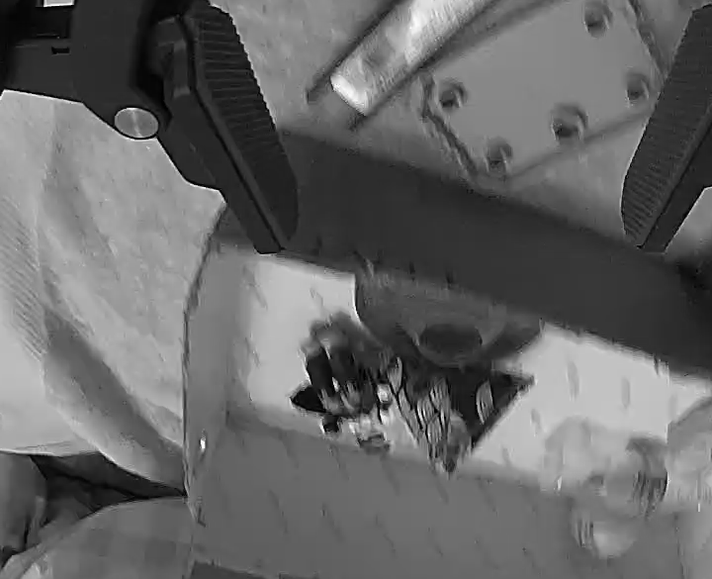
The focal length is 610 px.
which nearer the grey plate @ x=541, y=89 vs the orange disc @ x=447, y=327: the grey plate
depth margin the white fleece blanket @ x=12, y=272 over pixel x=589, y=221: 3.9 cm
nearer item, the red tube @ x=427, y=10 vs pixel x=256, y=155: pixel x=256, y=155
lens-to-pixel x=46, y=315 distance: 25.0 cm
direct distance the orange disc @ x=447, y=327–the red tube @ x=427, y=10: 10.9 cm
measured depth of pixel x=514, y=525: 29.2 cm
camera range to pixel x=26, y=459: 37.1 cm
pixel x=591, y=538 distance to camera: 27.5 cm
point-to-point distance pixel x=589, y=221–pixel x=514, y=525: 17.9 cm
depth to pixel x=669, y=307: 17.5 cm
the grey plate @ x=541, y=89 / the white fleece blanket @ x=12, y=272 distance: 21.1 cm
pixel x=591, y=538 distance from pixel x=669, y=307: 16.0 cm
